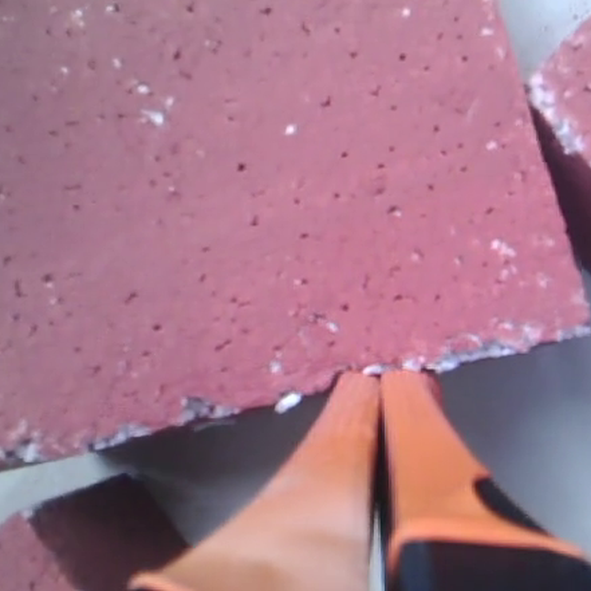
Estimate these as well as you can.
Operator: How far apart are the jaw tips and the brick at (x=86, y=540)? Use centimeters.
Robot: about 6.3 cm
